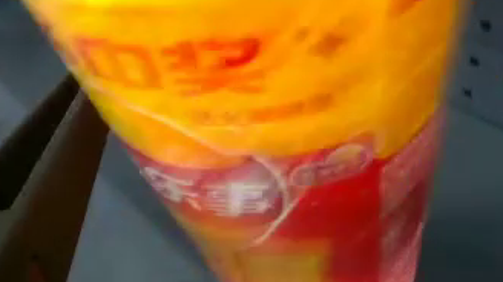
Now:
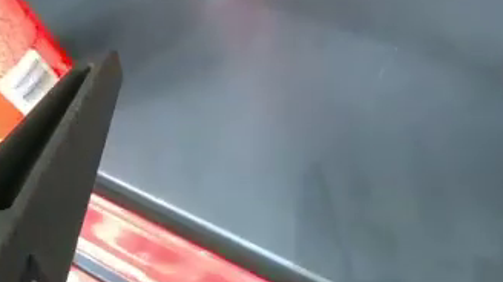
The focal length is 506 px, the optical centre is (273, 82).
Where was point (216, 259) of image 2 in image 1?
out of view
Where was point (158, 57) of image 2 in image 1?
out of view
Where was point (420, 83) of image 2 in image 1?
out of view
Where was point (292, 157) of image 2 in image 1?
out of view
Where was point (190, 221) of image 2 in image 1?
out of view
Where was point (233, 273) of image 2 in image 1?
out of view
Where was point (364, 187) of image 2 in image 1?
out of view
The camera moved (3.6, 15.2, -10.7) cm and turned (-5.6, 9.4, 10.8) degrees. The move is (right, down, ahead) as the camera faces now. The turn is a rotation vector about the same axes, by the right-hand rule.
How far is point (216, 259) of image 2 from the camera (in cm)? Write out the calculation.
Match in image 1: out of view, so can't triangulate
Depth by eye ≈ 21.7 cm
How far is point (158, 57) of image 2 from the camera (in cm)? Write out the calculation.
Match in image 1: out of view, so can't triangulate
Depth by eye ≈ 29.0 cm
